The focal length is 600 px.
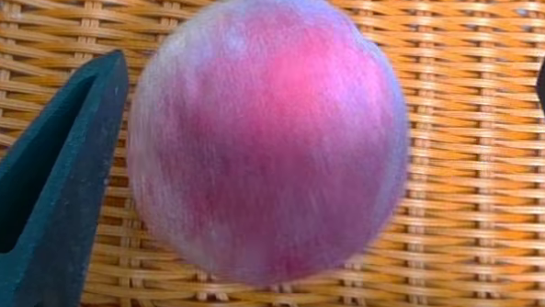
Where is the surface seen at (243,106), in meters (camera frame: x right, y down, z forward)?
(-0.006, -0.010, 0.125)

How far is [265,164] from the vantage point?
0.12 metres

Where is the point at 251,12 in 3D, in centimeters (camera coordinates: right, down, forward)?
(-0.5, -3.2, 13.4)

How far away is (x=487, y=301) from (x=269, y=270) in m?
0.10

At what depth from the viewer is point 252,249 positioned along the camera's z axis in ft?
0.43

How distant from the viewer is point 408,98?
207mm

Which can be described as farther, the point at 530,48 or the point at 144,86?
the point at 530,48

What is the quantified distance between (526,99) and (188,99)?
14.0 cm

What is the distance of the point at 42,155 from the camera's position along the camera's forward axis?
0.10m

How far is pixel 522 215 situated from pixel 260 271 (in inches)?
4.63

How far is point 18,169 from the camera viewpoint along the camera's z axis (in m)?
0.09

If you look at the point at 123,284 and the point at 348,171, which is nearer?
the point at 348,171

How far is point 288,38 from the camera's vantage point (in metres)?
0.13

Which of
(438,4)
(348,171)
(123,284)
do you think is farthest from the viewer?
(438,4)

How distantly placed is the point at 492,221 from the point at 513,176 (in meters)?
0.02

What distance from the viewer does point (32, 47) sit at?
0.19 meters

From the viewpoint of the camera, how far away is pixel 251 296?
7.69 inches
